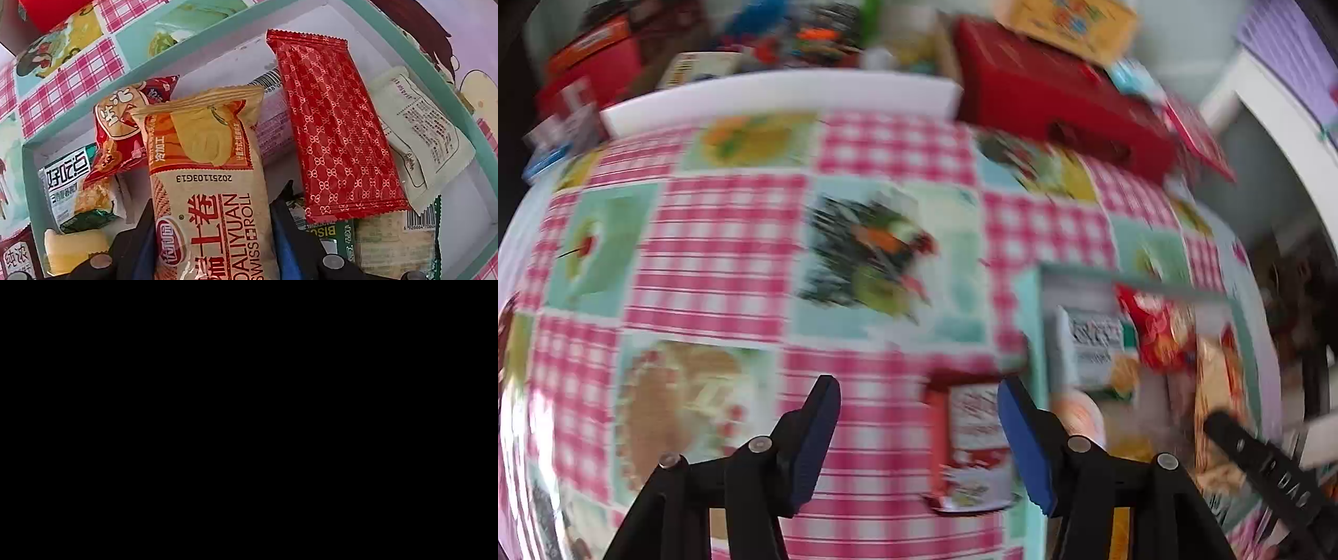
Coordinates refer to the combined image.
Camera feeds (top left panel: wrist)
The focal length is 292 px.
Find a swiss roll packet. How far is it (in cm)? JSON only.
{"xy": [215, 199], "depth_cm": 10.5}
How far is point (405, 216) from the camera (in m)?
0.130
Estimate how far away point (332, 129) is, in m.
0.136
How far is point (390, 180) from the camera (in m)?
0.123
